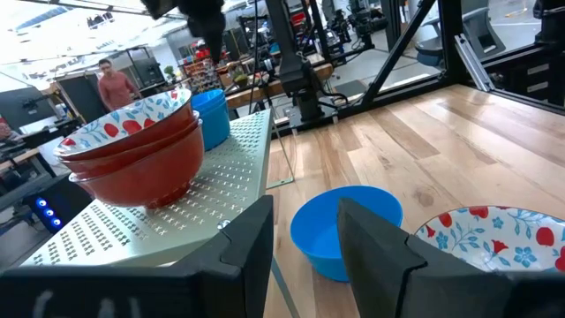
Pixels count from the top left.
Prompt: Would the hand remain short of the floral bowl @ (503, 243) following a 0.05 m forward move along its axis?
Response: Yes.

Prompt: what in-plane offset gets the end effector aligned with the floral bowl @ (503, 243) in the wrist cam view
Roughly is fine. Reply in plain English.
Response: 0.17 m right and 0.09 m down in the tool frame.

